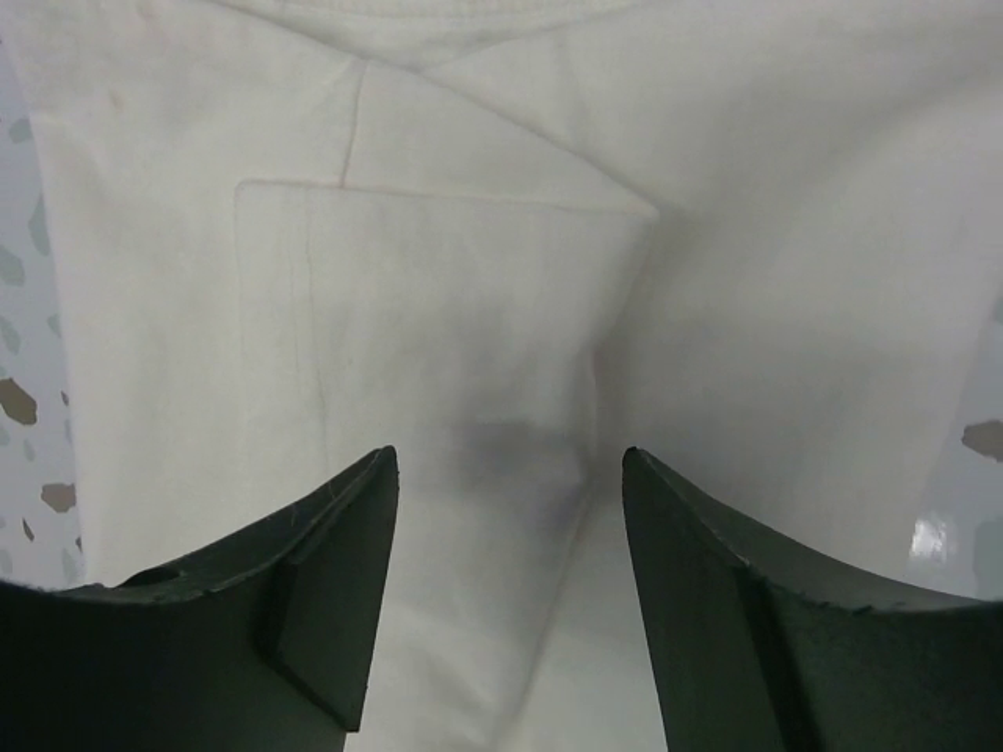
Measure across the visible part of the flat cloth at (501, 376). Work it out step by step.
True size: about 26.5 cm
Edges: (71, 376), (970, 376)
Apparent size = 970 - 71 = 899 px
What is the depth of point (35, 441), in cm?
22.5
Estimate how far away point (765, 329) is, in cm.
14.4
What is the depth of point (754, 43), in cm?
13.2
